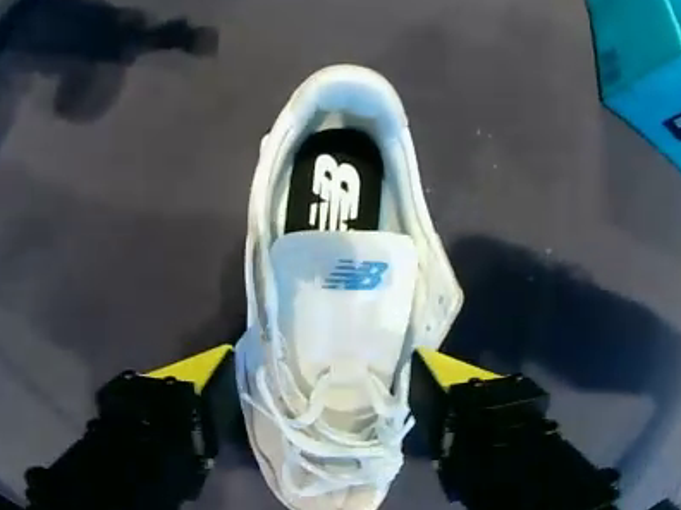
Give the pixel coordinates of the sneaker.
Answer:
[336,313]

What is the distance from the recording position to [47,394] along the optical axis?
0.213 m

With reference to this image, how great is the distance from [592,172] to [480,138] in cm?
14.5

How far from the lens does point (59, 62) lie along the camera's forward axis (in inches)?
8.84

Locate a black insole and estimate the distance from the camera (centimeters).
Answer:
(331, 191), 19.7 centimeters

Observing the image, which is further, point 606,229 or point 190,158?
point 606,229

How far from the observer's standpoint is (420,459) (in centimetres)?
25.9

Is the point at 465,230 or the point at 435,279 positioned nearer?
the point at 435,279

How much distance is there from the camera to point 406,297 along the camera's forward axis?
0.514ft

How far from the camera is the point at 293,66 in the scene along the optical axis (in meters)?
0.259

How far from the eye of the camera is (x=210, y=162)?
245 mm

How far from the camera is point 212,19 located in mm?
250

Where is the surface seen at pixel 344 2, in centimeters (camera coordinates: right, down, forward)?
(0.6, -22.7, 27.0)

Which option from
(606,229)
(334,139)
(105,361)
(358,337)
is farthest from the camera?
(606,229)

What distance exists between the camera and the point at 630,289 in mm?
306

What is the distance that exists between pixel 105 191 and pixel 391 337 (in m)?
0.229

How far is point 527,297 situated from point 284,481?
0.770 feet

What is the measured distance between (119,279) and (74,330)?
61 mm

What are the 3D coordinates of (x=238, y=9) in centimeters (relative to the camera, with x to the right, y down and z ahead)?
(-8.9, -21.3, 25.4)
